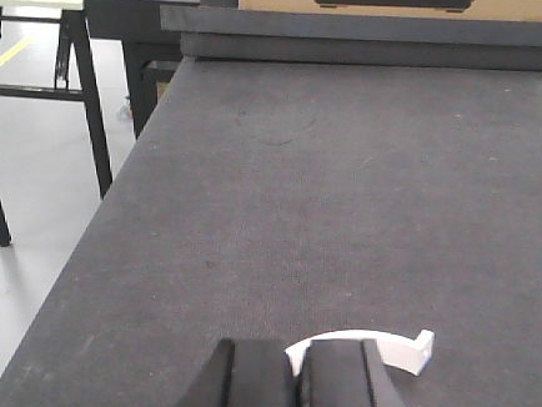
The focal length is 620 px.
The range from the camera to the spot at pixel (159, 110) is 857 mm.
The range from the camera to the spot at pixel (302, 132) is 792 mm.
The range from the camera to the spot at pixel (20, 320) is 1605 mm.
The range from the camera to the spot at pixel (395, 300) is 527 mm.
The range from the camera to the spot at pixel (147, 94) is 1588 mm.
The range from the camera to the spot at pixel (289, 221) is 628 mm.
